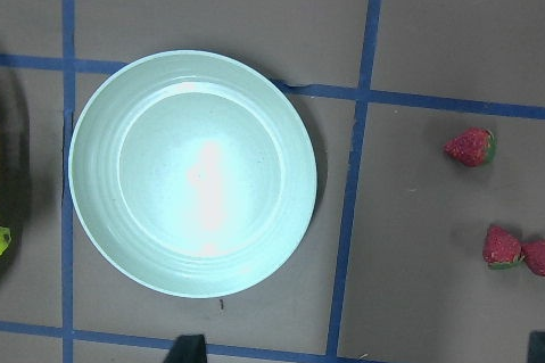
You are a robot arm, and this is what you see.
Prompt: Should the robot move its gripper left or right to line up with the plate located at (193, 163)?
Response: Left.

Prompt: For the red strawberry located at (473, 148) to end up at the plate located at (193, 163), does it shift right or left?
Response: Left.

